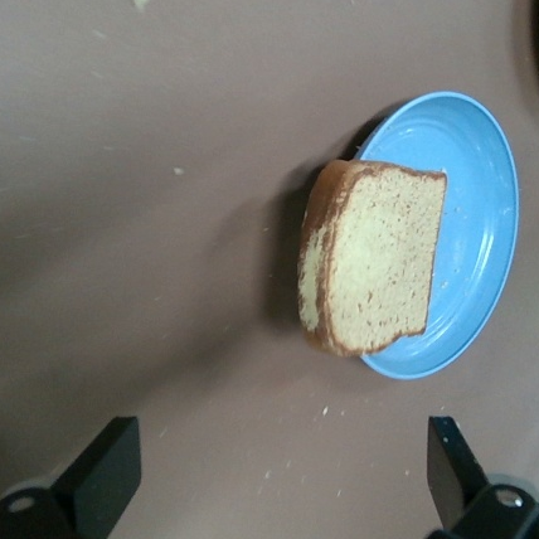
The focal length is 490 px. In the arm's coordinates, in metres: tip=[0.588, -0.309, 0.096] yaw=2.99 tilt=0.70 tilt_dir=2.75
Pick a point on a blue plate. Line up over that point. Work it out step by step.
Blue plate: at (445, 132)
Going straight down, the gripper lands at: (162, 330)
Offset right in the image ≈ 0.219 m
Offset up in the image ≈ 0.091 m
Image right, in the arm's axes = (cos(yaw), sin(yaw)) = (cos(2.99), sin(2.99)) = (-0.989, 0.151)
Image up, in the arm's axes = (-sin(yaw), cos(yaw)) = (-0.151, -0.989)
Move = offset right * image right + offset up * image up = 0.219 * (-0.989, 0.151) + 0.091 * (-0.151, -0.989) = (-0.230, -0.057) m
New position = tip + move = (0.588, -0.309) + (-0.230, -0.057) = (0.358, -0.366) m
Length of the move = sqrt((-0.230)^2 + (-0.057)^2) = 0.237 m
Lined up already (within 0.02 m)? 0.237 >= 0.02, so no
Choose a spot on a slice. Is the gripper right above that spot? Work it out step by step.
Slice: at (372, 221)
Going straight down, the gripper lands at: (162, 330)
Offset right in the image ≈ 0.101 m
Offset up in the image ≈ 0.049 m
Image right, in the arm's axes = (cos(yaw), sin(yaw)) = (cos(2.99), sin(2.99)) = (-0.989, 0.151)
Image up, in the arm's axes = (-sin(yaw), cos(yaw)) = (-0.151, -0.989)
Move = offset right * image right + offset up * image up = 0.101 * (-0.989, 0.151) + 0.049 * (-0.151, -0.989) = (-0.107, -0.033) m
New position = tip + move = (0.588, -0.309) + (-0.107, -0.033) = (0.481, -0.342) m
Length of the move = sqrt((-0.107)^2 + (-0.033)^2) = 0.112 m
Lined up (within 0.02 m)? 0.112 >= 0.02, so no
